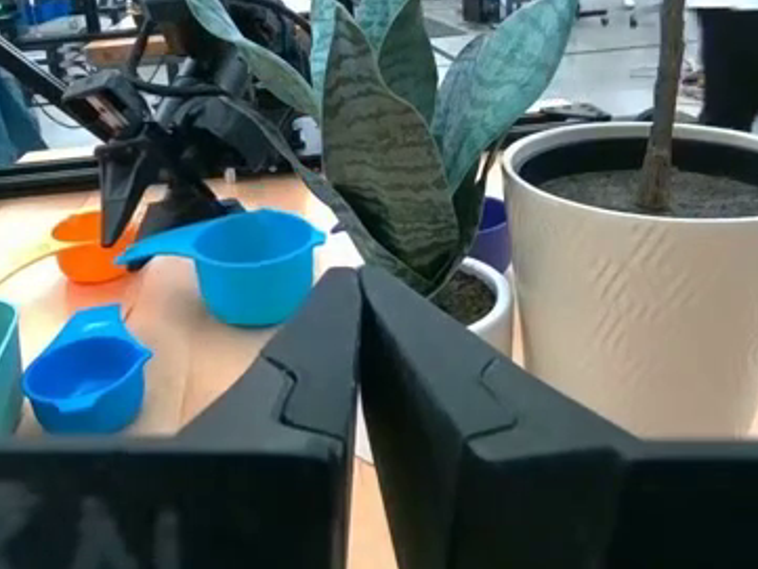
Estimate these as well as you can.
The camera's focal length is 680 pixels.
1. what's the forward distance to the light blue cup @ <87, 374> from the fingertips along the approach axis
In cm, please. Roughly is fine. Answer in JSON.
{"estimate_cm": 25}
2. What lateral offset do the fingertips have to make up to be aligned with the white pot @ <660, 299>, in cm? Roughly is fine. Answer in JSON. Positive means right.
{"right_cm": 13}
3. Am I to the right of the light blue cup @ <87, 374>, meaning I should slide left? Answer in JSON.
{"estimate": true}
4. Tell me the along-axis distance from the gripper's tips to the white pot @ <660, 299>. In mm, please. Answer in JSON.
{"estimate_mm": 133}
